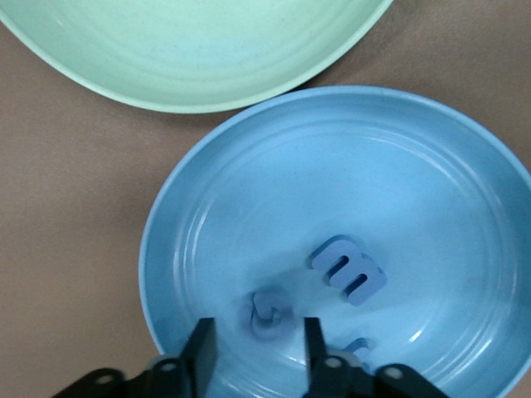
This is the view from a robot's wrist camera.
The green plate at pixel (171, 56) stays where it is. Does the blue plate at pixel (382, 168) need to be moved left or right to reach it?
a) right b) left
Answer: b) left
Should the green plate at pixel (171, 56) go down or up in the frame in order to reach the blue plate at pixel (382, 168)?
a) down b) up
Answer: a) down
